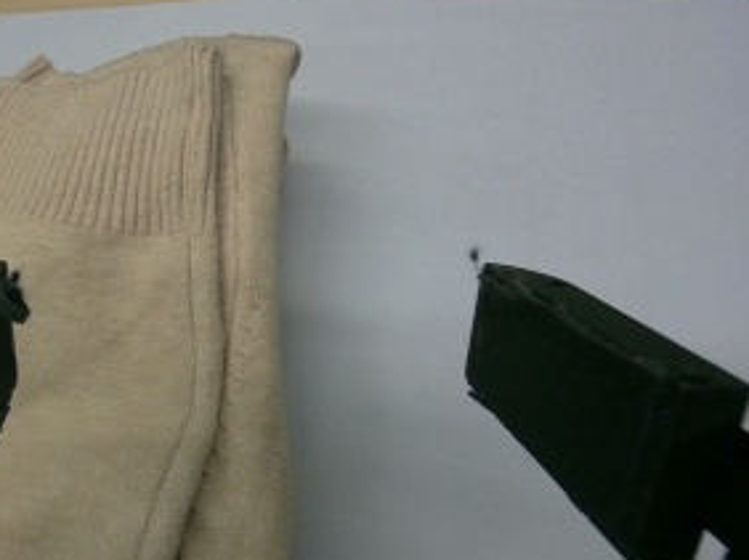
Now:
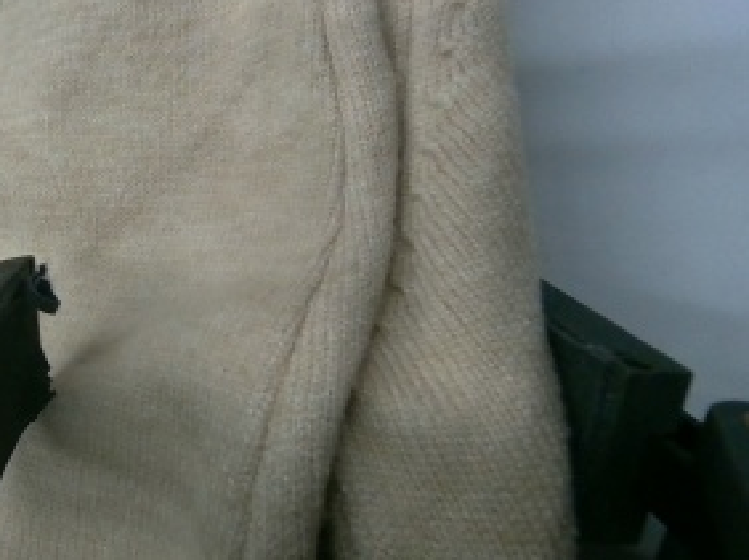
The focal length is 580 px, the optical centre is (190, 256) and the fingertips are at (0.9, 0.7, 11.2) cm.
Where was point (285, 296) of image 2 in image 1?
[159, 449]
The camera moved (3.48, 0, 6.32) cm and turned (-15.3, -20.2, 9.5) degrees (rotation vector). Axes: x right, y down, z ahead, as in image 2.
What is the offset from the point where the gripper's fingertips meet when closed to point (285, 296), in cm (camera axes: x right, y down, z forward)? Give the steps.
Same point in image 1: (159, 449)
Lens distortion: small
Corrected for the turn = (159, 449) rotated by (15.3, 20.2, -9.5) degrees = (386, 277)
Parallax in x = 386 - 285 = 101 px
Pixels from centre = 386 - 190 = 196 px
Depth = (focal length * move right - pixels from centre * move ahead) / parallax = (580 * 3.48 - 196 * 6.32) / 101 = (2018.4 - 1238.72) / 101 = 779.68 / 101 = 7.7 cm
Right of the camera = (x - centre x) * depth / focal length = (285 - 190) * 7.7 / 580 = 1.3 cm
Down from the camera = (y - centre y) * depth / focal length = (296 - 256) * 7.7 / 580 = 0.5 cm
Offset = (right, down, depth) - fingertips = (1.3, 0.5, 7.7) - (0.9, 0.7, 11.2) = (0.4, -0.2, -3.5) cm
Between the fingers? maybe
